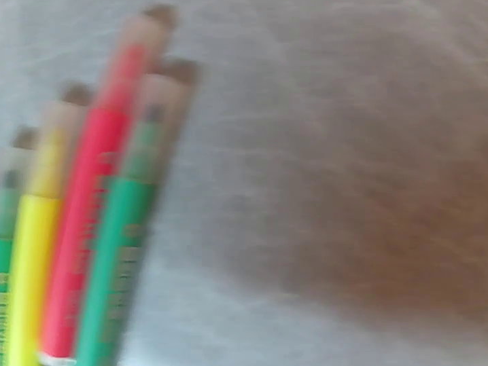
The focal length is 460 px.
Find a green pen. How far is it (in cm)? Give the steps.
Position in the image: (132, 191)
Endpoints: (94, 241), (141, 253)
Apparent span = sqrt((141 - 94)^2 + (253 - 241)^2) = 49 px
Actual span: about 1.7 cm
Distance from the camera = focal length * actual span / apparent span = 460 * 1.7 / 49 = 16.0 cm
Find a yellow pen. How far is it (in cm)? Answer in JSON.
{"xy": [35, 238], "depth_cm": 15.6}
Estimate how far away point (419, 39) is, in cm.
14.4
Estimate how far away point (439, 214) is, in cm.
14.6
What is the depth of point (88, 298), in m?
0.155
